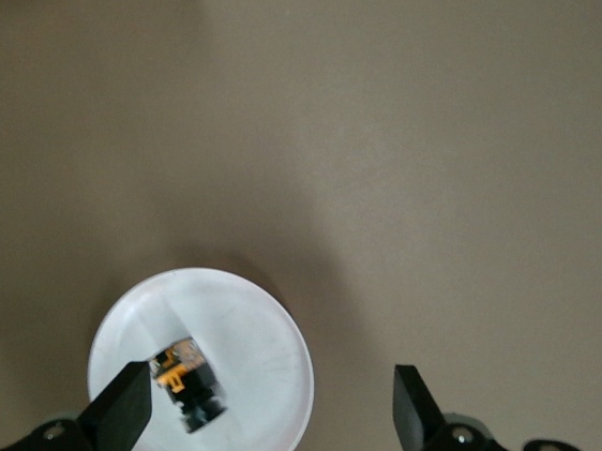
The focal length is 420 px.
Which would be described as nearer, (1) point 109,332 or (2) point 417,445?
(2) point 417,445

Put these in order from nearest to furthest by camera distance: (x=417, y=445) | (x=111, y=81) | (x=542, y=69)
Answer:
(x=417, y=445) < (x=542, y=69) < (x=111, y=81)

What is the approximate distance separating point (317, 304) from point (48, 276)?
23.6 centimetres

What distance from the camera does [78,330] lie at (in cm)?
36.0

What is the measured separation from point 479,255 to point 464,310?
0.153 ft

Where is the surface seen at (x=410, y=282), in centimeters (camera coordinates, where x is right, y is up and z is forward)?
(9.0, -4.7, 34.1)

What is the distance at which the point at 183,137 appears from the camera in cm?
35.1

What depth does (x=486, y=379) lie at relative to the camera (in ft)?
1.110

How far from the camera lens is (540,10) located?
0.331 m

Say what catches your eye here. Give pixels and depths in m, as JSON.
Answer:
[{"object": "plate", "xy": [253, 340], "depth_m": 0.348}, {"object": "switch", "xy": [186, 382], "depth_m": 0.317}]

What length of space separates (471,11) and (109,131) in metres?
0.319

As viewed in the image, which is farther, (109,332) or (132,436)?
(109,332)

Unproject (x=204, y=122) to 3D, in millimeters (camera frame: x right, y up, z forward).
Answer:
(-82, 87, 350)

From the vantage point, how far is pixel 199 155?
0.350m

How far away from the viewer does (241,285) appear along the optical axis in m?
0.338

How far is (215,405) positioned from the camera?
1.057ft

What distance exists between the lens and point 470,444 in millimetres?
101

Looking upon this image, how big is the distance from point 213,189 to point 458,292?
221 millimetres
